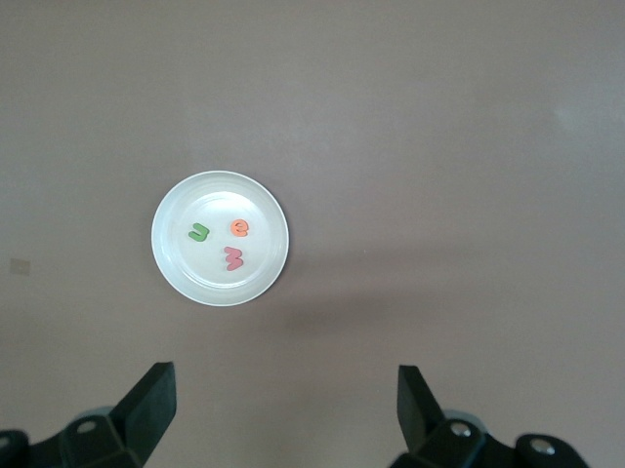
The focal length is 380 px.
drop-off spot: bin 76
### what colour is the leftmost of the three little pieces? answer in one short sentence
it's green.

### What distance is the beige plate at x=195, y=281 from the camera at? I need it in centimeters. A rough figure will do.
57 centimeters

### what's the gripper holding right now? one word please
nothing

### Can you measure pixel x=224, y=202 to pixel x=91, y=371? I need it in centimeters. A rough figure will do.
35 centimeters

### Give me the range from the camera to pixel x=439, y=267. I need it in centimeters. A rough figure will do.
58 centimeters

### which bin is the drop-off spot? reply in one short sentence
the drop-off spot is bin 76.

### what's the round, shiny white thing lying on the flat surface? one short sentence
it's a plate.

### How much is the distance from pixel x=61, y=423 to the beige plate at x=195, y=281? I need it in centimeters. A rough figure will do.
33 centimeters

